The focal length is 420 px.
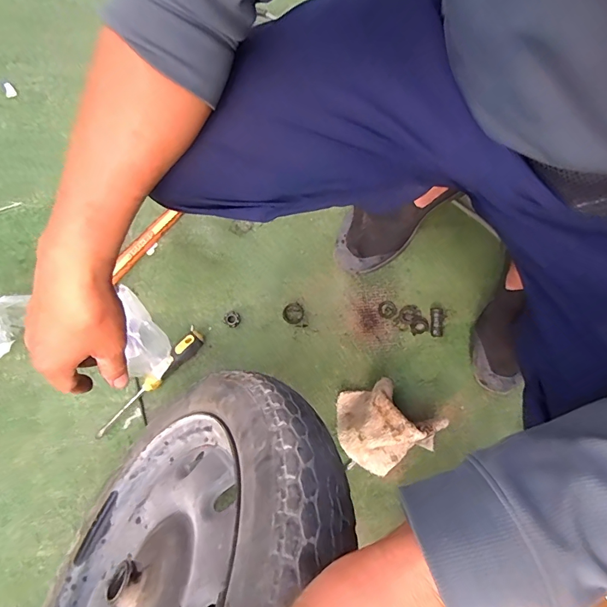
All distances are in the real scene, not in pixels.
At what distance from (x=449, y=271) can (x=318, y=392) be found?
289 millimetres

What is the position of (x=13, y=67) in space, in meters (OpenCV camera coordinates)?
(-0.560, -0.455, 0.799)

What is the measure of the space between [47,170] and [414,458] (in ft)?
2.573

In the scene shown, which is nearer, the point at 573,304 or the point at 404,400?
the point at 573,304

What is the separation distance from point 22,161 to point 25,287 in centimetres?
23.8

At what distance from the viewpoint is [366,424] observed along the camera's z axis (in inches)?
22.37

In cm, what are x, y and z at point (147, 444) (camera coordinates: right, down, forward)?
(-19.5, 17.6, 50.8)

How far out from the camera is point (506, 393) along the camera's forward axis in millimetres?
627

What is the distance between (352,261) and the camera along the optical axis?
0.653 m

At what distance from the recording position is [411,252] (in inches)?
26.94

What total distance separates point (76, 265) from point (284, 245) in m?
0.422

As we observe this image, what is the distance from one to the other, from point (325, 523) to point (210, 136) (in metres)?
0.299

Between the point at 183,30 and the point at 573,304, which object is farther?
the point at 573,304

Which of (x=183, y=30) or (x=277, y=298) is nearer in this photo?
(x=183, y=30)

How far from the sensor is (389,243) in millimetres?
645

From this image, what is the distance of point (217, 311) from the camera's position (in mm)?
661

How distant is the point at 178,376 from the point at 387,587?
1.571 ft

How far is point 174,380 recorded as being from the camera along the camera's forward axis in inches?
24.57

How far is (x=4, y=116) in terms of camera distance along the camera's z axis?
2.475ft

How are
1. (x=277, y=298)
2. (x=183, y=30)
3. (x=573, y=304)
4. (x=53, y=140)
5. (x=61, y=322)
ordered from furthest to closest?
(x=53, y=140) > (x=277, y=298) > (x=573, y=304) > (x=61, y=322) > (x=183, y=30)

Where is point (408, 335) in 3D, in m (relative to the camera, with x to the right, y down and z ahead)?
(0.166, 0.051, 0.660)

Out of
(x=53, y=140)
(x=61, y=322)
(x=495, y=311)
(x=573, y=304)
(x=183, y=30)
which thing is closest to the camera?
(x=183, y=30)

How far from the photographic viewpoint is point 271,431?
0.326 m
